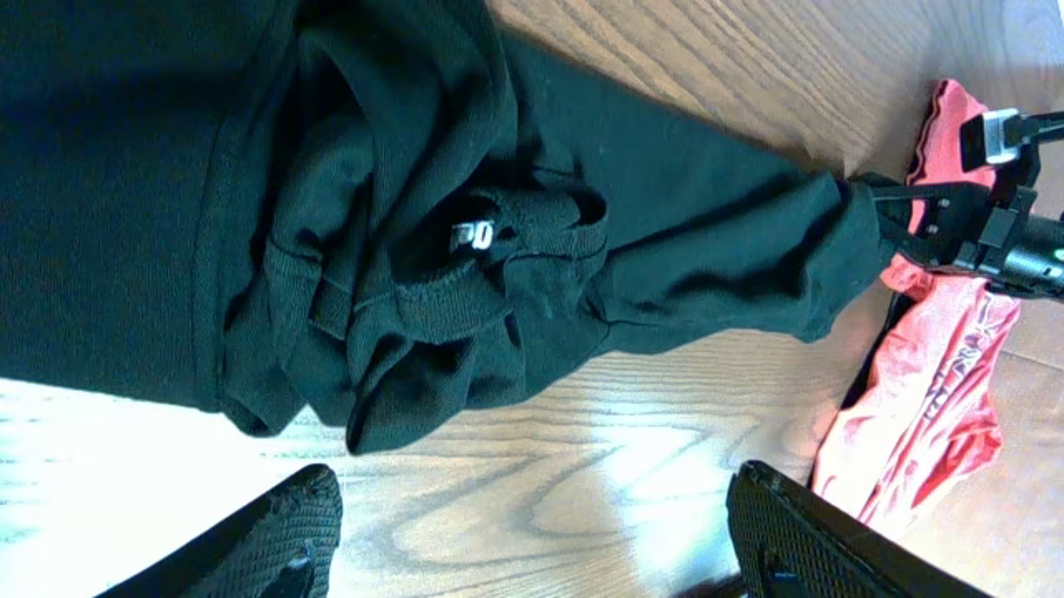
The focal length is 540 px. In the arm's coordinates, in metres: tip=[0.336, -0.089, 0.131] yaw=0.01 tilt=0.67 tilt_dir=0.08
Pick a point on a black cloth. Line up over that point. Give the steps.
Black cloth: at (256, 147)
Spot straight below the gripper: (327, 301)
Error right in the image ≈ -0.007 m
Error up in the image ≈ 0.045 m
Image right, in the arm's axes = (cos(yaw), sin(yaw)) = (cos(0.01), sin(0.01)) = (1.000, 0.010)
Image up, in the arm's axes = (-sin(yaw), cos(yaw)) = (-0.010, 1.000)
Move = error right × image right + error up × image up = -0.007 × (1.000, 0.010) + 0.045 × (-0.010, 1.000) = (-0.007, 0.045) m
New position = tip + move = (0.336, -0.089) + (-0.007, 0.045) = (0.329, -0.044) m
Length of the move = √((-0.007)² + 0.045²) = 0.046 m
Lined up to begin with (within 0.02 m)? 0.046 ≥ 0.02, so no
